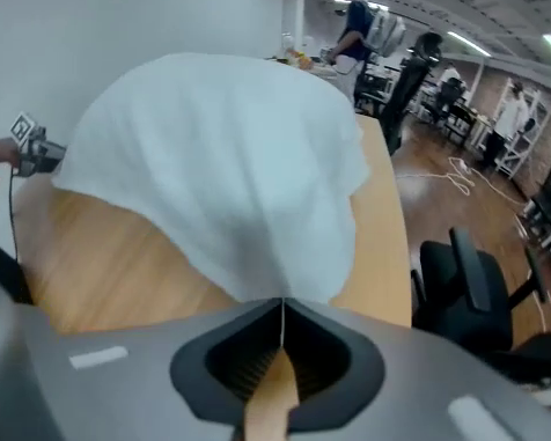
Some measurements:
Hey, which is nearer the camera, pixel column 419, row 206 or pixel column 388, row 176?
Pixel column 388, row 176 is closest.
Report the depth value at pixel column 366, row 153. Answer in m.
Looks like 0.34 metres.
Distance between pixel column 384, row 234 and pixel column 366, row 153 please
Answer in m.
0.21 metres or so.
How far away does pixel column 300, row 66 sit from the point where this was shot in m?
Its depth is about 1.40 metres.
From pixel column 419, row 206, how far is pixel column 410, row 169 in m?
~0.66 metres
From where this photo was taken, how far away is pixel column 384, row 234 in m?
It's roughly 0.21 metres from the lens.
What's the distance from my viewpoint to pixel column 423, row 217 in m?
The camera is 1.26 metres from pixel column 423, row 217.
